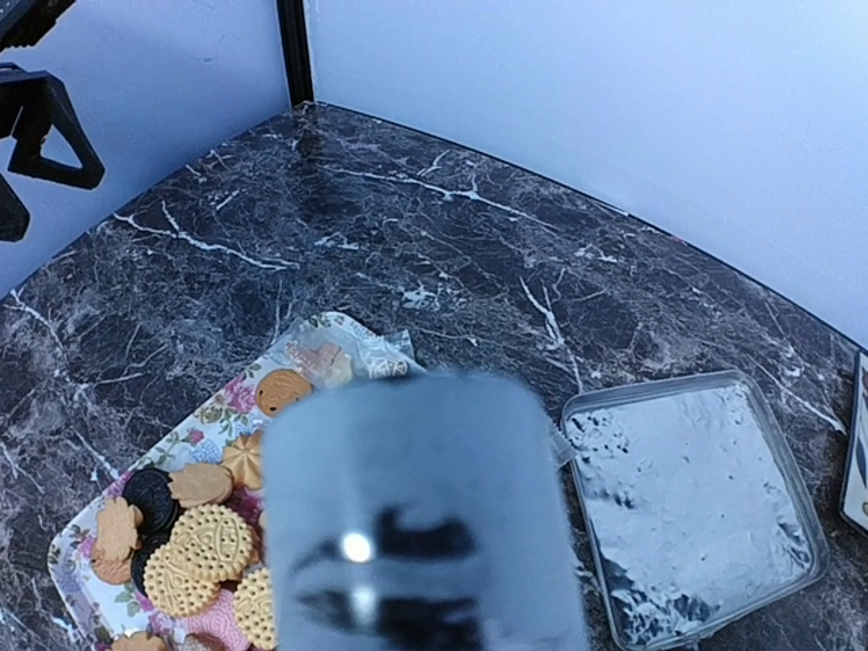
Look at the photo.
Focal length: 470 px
Sideways direction to move the gripper toward the flowered plate seen at <106, 610>? Answer in JSON. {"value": "left"}
In which vertical direction within the image would the gripper move toward the pink round cookie seen at <214, 623>? Answer in JSON. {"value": "down"}
Is the gripper currently left of the pink round cookie seen at <214, 623>? Answer in JSON. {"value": false}
Is the brown flower cookie seen at <242, 455> positioned to the right of the end effector? Answer in JSON. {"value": false}
Along the horizontal axis, is the small orange-brown cookie seen at <200, 484> left of the end effector? Answer in JSON. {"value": true}
